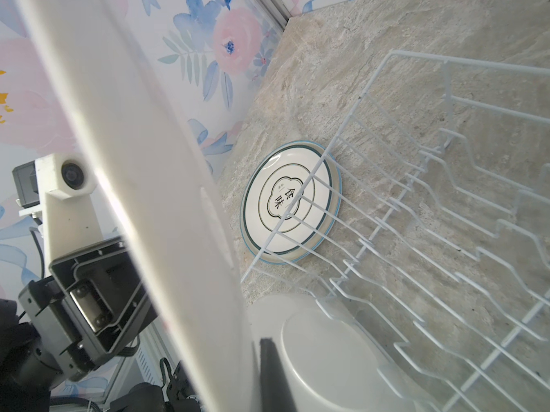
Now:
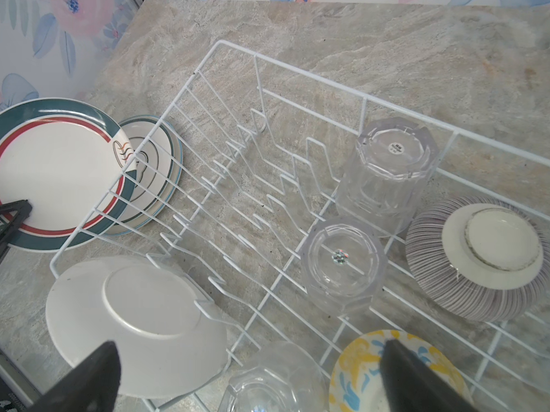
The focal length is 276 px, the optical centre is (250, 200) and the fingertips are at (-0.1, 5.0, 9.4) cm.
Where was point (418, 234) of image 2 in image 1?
out of view
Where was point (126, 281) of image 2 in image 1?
[299, 328]
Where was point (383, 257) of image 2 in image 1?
out of view
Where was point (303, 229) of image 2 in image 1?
[532, 289]
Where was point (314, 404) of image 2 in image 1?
out of view
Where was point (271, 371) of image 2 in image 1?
out of view
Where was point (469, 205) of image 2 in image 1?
out of view
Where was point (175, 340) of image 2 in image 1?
out of view
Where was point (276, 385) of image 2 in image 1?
out of view
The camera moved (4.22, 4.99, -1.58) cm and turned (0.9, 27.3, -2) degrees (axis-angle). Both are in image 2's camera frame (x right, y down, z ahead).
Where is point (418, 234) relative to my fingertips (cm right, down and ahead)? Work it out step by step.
Match in image 1: out of view, so can't triangulate
Depth ~ 27.1 cm
Right of the camera ~ 16.6 cm
Down from the camera ~ 3.2 cm
From the fingertips = (right, down, depth) - fingertips = (16.6, 3.2, 27.1) - (-0.1, 5.0, 9.4) = (16.7, -1.8, 17.7) cm
Would closing now pinch that exact spot? no
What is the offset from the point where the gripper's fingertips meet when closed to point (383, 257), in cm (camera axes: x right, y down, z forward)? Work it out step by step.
Match in image 1: out of view, so can't triangulate
Depth ~ 21.4 cm
Right of the camera ~ 10.4 cm
Down from the camera ~ 4.2 cm
From the fingertips = (right, down, depth) - fingertips = (10.4, 4.2, 21.4) - (-0.1, 5.0, 9.4) = (10.5, -0.8, 12.0) cm
Would closing now pinch that exact spot? no
